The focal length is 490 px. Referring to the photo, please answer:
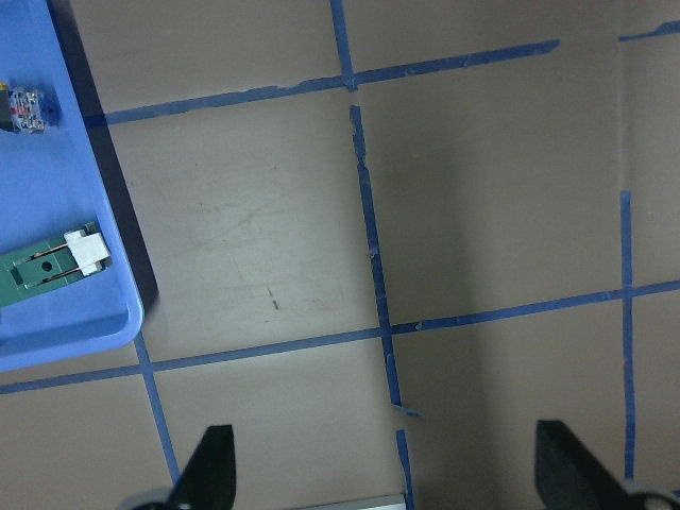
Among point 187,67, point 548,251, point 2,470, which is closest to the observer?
point 187,67

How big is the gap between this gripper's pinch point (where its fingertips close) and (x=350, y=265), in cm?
31.2

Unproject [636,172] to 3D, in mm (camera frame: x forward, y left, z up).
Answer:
(454, -271, 76)

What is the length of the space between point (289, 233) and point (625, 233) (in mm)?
320

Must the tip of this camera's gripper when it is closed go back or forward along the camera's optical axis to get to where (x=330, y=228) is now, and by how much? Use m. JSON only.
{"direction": "forward", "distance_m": 0.299}

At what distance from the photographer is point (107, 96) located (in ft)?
1.40

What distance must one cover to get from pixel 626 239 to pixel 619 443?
22.6cm

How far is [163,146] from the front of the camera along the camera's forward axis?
43.7cm

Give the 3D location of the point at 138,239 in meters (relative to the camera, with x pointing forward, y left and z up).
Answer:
(0.457, 0.192, 0.014)

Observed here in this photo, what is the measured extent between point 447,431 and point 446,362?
0.08 meters

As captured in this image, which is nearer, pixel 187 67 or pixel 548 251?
pixel 187 67

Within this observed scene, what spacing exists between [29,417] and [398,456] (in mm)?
384

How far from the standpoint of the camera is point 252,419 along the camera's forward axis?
1.662 feet

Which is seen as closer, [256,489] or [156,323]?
[156,323]

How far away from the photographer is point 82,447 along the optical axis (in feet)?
1.67

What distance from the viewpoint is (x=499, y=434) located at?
1.701ft

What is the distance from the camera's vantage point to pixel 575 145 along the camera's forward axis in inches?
17.57

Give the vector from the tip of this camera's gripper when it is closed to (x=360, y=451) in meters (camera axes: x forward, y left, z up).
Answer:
(0.359, -0.005, -0.150)

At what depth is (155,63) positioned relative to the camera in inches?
16.52

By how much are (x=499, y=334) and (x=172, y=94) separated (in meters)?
0.38

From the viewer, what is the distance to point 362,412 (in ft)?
1.67

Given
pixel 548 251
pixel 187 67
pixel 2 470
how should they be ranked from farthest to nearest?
1. pixel 2 470
2. pixel 548 251
3. pixel 187 67

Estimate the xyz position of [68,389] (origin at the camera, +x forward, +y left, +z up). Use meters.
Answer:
(0.493, 0.278, -0.136)

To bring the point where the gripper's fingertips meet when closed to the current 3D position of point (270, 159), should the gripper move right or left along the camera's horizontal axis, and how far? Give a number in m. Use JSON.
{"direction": "left", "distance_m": 0.079}

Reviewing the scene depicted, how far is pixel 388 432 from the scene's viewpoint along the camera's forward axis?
0.52 meters

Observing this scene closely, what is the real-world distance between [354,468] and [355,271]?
0.717 feet
